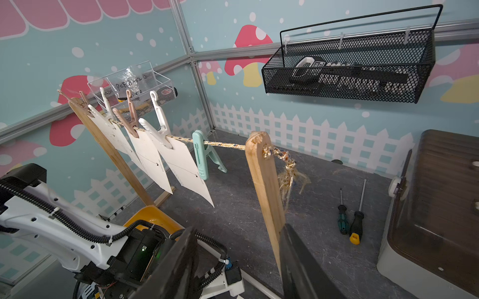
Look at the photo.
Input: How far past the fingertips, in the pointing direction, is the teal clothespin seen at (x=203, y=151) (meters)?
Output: 0.113 meters
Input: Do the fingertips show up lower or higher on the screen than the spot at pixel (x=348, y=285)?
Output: Higher
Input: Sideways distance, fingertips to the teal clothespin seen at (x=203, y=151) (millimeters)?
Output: Left by 40 millimeters
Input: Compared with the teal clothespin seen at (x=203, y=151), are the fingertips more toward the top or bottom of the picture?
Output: Bottom
